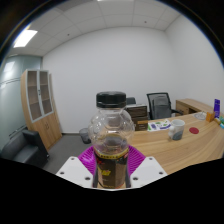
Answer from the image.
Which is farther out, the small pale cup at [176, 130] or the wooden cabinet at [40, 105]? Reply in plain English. Comparing the wooden cabinet at [40, 105] and the small pale cup at [176, 130], the more distant object is the wooden cabinet.
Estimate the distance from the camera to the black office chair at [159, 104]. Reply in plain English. The depth at the black office chair at [159, 104] is 1.20 m.
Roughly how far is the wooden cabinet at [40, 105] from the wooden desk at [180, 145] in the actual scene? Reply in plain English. The distance of the wooden cabinet at [40, 105] from the wooden desk at [180, 145] is about 2.28 m.
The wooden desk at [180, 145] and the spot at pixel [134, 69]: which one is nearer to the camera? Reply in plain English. Between the wooden desk at [180, 145] and the spot at pixel [134, 69], the one more in the foreground is the wooden desk at [180, 145].
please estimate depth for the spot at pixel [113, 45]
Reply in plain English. The spot at pixel [113, 45] appears at a camera distance of 1.46 m.
